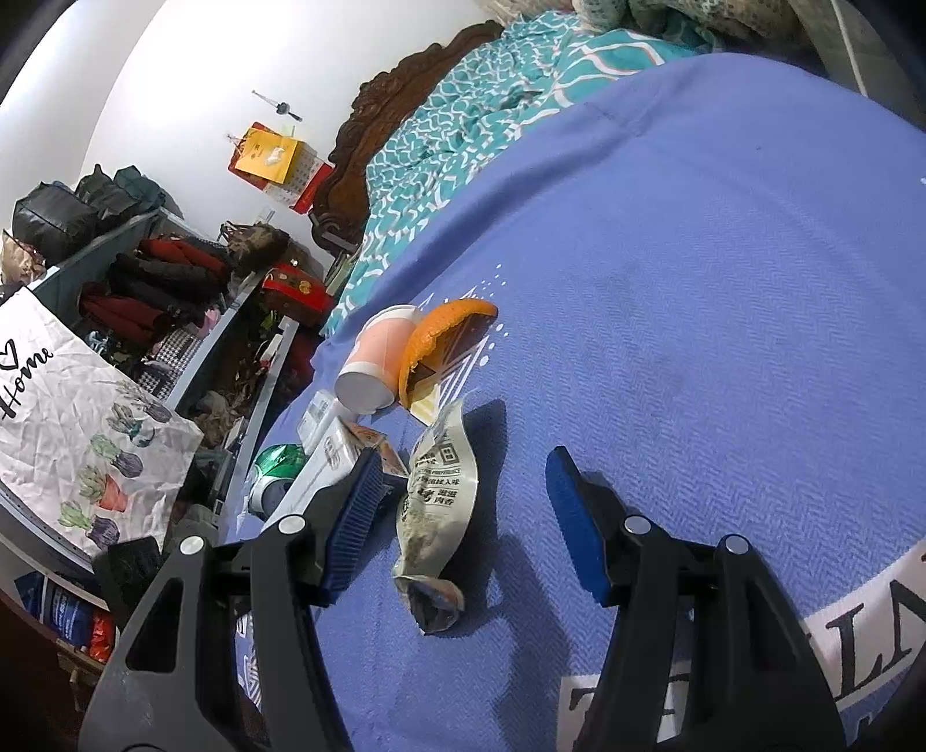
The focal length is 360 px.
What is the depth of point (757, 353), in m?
0.09
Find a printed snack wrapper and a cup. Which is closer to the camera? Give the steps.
Printed snack wrapper: at (435, 512), depth: about 14.7 cm
Cup: at (368, 379), depth: about 27.8 cm
Compare the depths: 14.7 < 27.8
Closer to the camera: printed snack wrapper
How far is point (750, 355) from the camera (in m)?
0.09
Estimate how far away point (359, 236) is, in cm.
200.3
